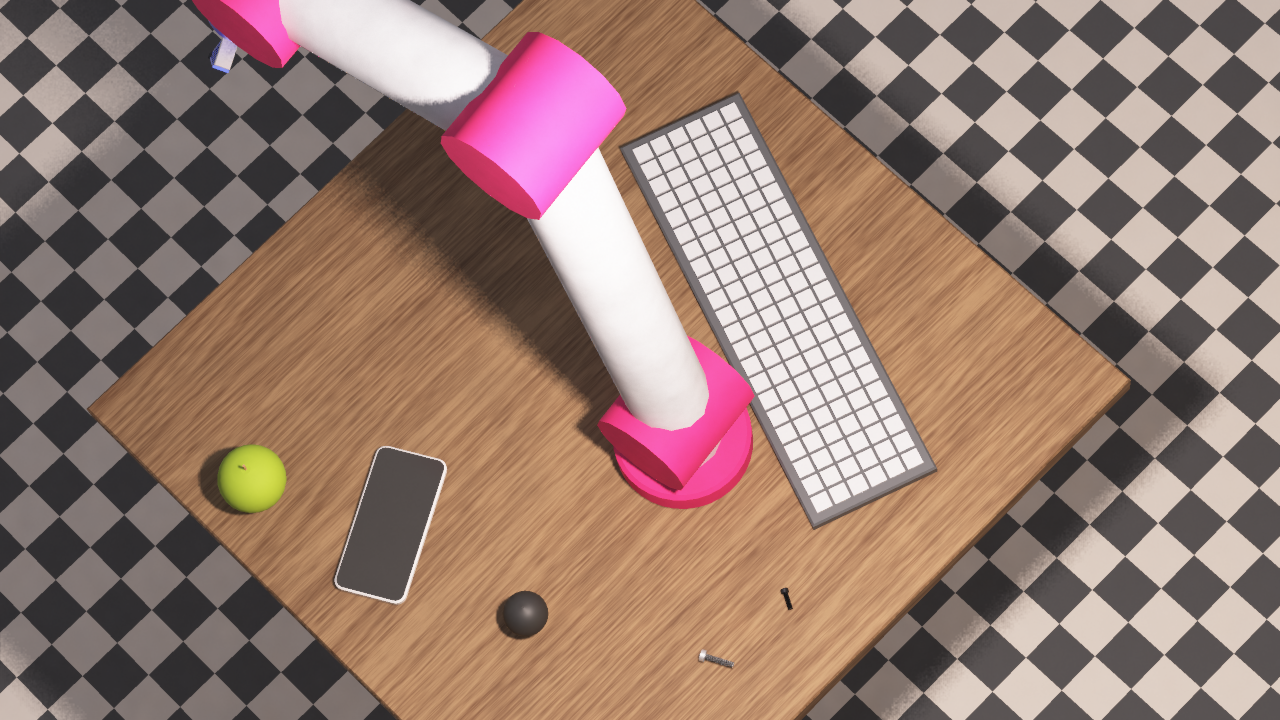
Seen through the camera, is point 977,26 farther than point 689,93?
Yes

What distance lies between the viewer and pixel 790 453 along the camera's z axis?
131.02 inches

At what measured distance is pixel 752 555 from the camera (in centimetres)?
331.6

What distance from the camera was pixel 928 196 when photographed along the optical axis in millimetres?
4230

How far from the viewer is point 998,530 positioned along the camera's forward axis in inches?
160.77

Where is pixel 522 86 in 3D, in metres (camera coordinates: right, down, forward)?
(-0.091, -0.212, 2.727)

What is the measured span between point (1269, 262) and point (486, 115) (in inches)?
66.08

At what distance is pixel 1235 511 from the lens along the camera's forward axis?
4066mm

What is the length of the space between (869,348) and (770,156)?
22.2 centimetres

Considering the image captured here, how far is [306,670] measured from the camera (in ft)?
13.460

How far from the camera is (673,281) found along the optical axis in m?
3.415

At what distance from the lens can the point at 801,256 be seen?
339.3 cm

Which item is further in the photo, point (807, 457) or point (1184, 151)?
point (1184, 151)

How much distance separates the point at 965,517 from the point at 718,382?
0.279m

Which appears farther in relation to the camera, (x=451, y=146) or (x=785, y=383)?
(x=785, y=383)

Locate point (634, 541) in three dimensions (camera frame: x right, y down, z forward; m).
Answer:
(-0.005, 0.172, 3.331)

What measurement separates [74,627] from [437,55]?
1559 mm
